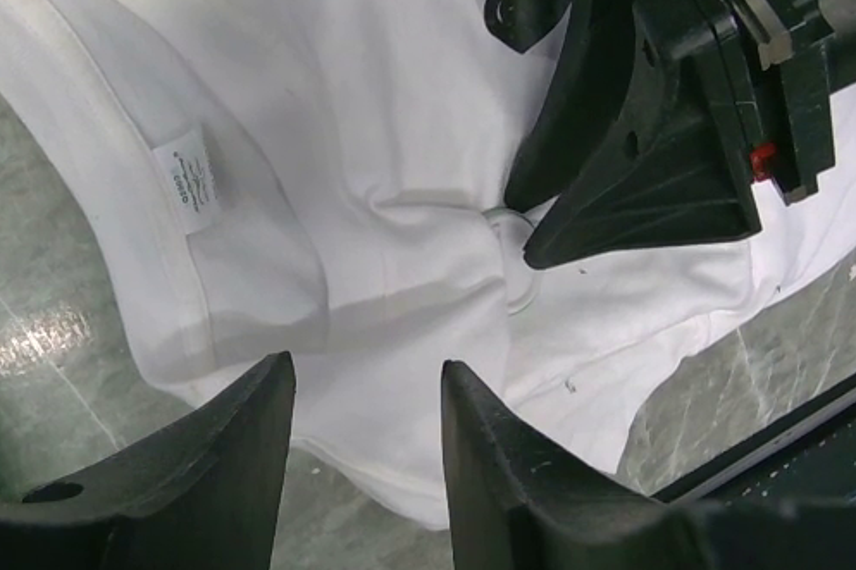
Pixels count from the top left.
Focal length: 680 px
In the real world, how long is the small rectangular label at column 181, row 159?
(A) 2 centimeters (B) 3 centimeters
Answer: B
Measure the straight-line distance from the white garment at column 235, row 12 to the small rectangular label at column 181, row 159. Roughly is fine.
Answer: 5 centimeters
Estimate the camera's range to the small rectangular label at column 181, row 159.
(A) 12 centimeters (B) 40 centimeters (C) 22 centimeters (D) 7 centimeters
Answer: C
